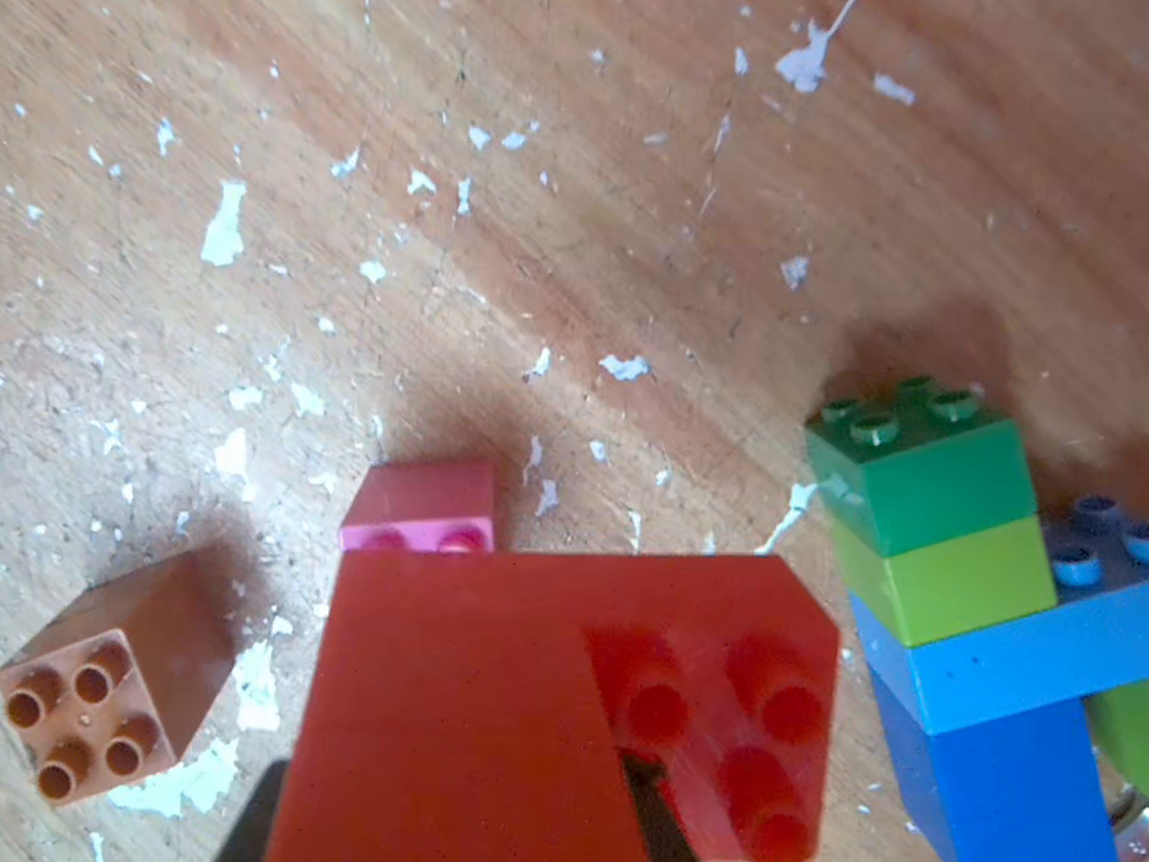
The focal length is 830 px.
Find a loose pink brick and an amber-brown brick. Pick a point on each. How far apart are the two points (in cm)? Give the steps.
Loose pink brick: pixel (424, 507), depth ≈ 17.6 cm
Amber-brown brick: pixel (118, 686), depth ≈ 17.3 cm
Offset across the image ≈ 7.3 cm
Depth offset = 17.6 - 17.3 = 0.3 cm
Total distance = sqrt(offset across the image^2 + depth offset^2) = sqrt(7.3^2 + 0.3^2) = 7.3 cm
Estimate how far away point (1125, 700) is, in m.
0.182
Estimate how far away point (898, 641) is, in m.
0.174
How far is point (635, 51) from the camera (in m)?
0.190
